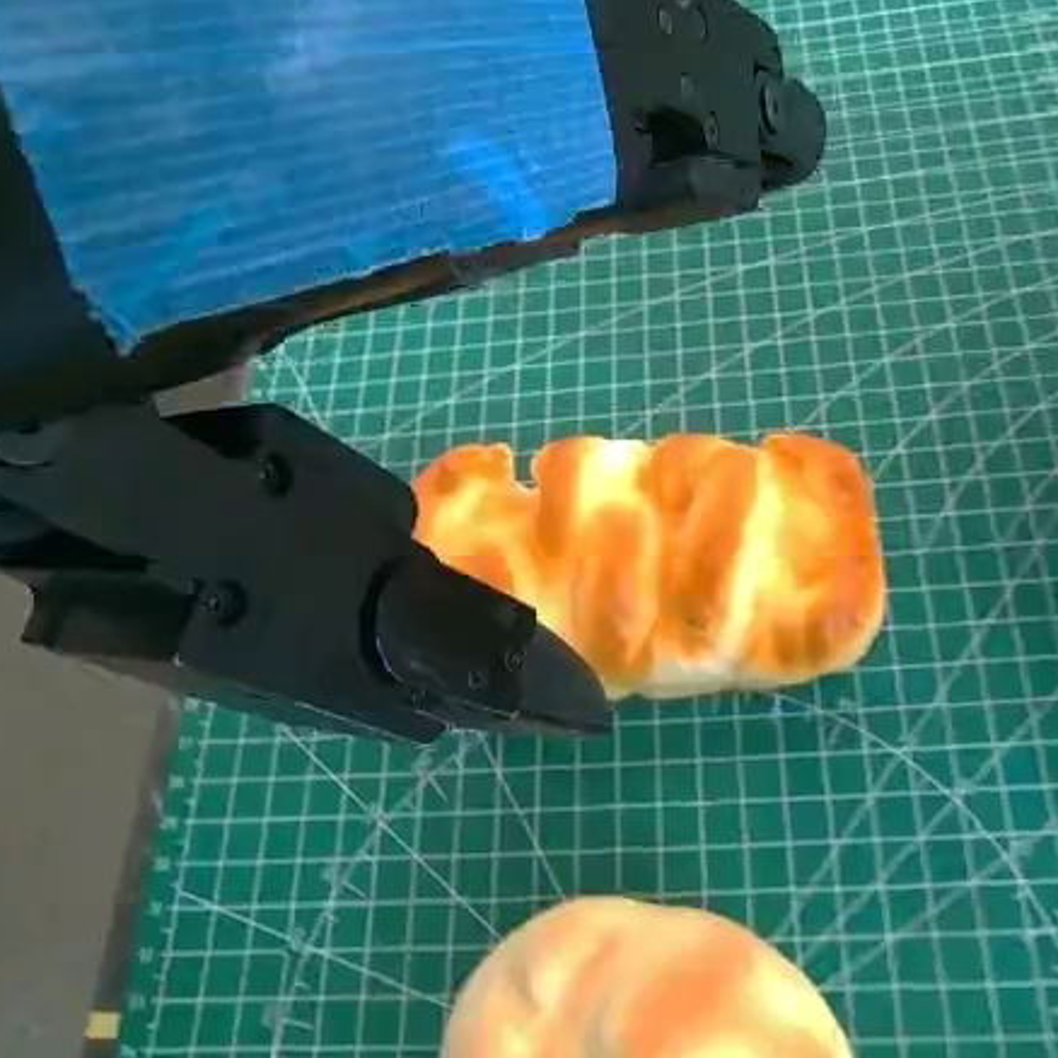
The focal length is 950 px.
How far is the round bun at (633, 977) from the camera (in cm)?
18.1
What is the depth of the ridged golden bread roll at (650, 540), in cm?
21.3
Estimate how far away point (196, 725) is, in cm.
24.3
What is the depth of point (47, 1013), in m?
0.21
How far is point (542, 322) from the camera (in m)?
0.29
